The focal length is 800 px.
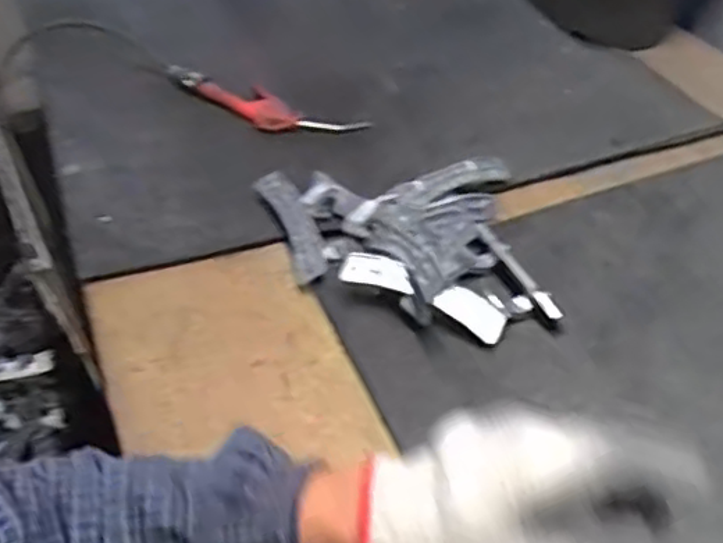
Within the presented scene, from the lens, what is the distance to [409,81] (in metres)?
1.104

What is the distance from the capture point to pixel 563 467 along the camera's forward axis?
0.383 m

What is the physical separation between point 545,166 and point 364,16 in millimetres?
596

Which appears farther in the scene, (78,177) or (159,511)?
(78,177)

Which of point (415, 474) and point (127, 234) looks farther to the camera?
point (127, 234)

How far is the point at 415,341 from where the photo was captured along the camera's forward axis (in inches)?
29.55

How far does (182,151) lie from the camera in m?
0.979

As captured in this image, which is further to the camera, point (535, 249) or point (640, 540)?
point (535, 249)

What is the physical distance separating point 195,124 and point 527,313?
0.508 meters

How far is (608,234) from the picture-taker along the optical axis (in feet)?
2.808

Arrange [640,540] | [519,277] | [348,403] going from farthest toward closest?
[519,277]
[348,403]
[640,540]

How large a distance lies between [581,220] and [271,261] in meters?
0.340

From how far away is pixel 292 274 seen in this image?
822 mm

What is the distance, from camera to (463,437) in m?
0.411

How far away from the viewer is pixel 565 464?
38.4 cm

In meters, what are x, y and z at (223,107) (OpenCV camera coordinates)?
(-0.178, -0.212, 1.067)

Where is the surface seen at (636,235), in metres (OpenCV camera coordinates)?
(0.302, -0.039, 0.854)

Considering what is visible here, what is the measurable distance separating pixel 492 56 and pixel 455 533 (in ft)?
3.318

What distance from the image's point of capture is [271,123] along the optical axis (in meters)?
1.025

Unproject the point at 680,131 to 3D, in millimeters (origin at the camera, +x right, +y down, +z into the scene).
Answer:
(403, -177, 978)

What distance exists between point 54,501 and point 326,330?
37.7 cm

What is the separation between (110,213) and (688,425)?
62.6 centimetres

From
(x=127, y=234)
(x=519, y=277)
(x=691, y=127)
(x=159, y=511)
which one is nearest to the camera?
(x=159, y=511)
